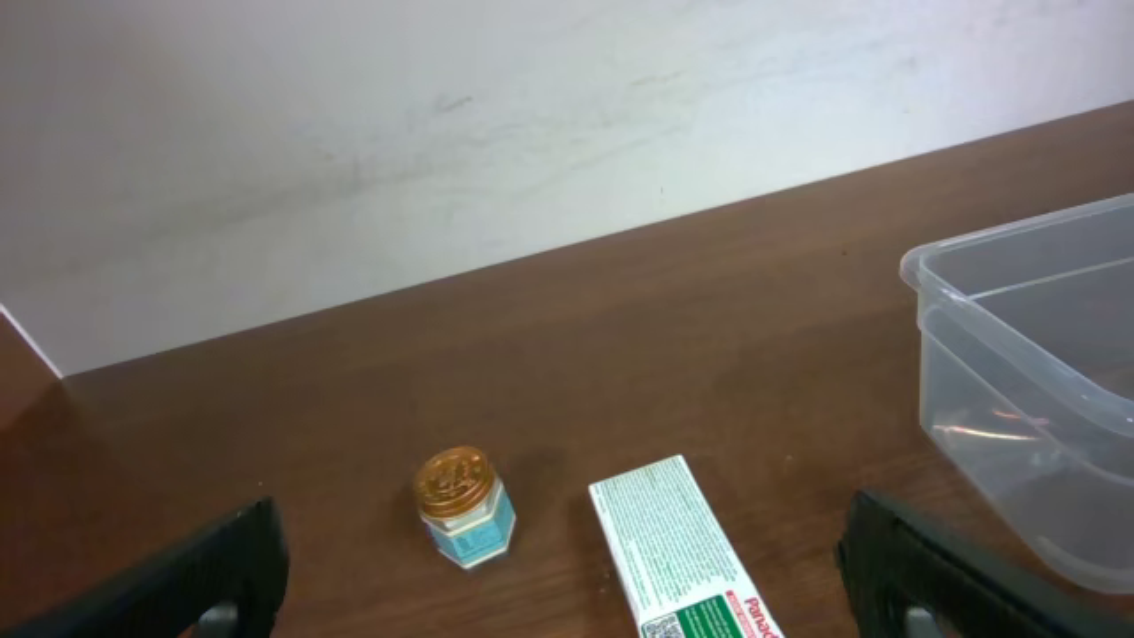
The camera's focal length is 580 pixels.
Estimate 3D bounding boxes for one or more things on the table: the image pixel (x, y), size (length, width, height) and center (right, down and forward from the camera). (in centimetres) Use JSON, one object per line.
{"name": "small jar with brown lid", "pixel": [465, 507], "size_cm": [4.1, 3.2, 5.3], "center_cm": [-4.9, 10.1, 29.6]}

